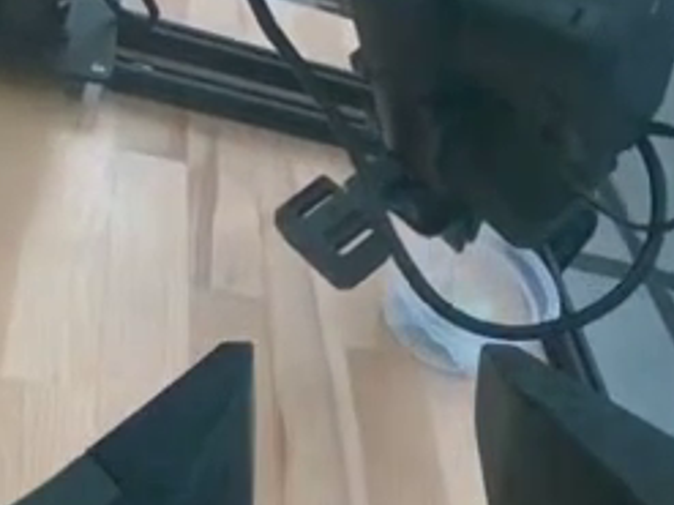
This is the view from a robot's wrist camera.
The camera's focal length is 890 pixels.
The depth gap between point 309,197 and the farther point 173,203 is 126 mm.
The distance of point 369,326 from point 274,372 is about 82 mm.
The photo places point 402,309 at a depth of 543 mm.
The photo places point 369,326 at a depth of 541 mm.
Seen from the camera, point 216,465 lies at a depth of 82 mm.
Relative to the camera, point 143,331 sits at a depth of 466 mm.
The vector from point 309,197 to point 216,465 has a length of 340 mm.
